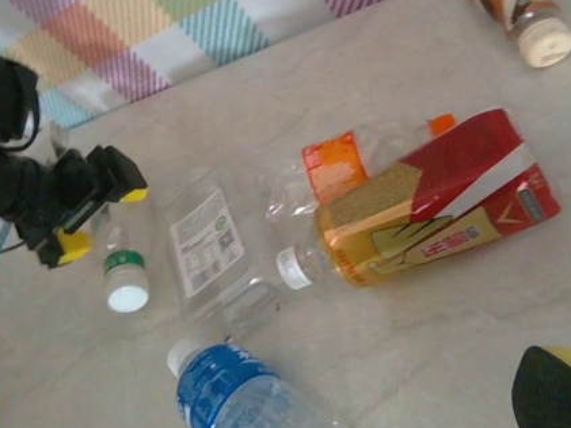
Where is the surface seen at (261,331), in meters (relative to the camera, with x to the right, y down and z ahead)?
(-0.020, 0.093, 0.429)

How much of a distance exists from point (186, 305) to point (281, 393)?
10.1cm

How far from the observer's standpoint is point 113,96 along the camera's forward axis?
769 mm

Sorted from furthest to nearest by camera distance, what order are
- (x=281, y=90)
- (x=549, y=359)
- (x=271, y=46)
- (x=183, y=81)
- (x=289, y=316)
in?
(x=183, y=81) > (x=271, y=46) > (x=281, y=90) > (x=289, y=316) > (x=549, y=359)

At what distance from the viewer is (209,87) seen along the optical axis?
2.167 feet

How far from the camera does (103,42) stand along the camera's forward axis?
0.672m

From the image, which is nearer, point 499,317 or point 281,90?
point 499,317

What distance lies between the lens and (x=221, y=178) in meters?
0.469

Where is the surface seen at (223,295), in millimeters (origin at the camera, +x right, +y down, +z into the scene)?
(-47, 61, 401)

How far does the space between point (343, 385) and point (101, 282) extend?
0.329 meters

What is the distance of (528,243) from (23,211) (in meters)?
0.386

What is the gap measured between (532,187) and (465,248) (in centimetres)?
5.8

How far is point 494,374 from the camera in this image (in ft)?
1.049

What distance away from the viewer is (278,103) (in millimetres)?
559

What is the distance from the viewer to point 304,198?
40.7cm

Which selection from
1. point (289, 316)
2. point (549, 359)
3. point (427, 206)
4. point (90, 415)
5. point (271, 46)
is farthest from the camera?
point (271, 46)

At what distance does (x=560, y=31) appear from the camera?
37.4 centimetres

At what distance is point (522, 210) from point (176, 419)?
303 millimetres

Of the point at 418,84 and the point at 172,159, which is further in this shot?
the point at 172,159

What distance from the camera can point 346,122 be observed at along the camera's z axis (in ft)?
1.601

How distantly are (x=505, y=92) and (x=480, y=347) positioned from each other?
0.631 feet

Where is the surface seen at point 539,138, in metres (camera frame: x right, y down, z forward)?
(0.172, -0.052, 0.374)

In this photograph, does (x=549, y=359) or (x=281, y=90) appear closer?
(x=549, y=359)
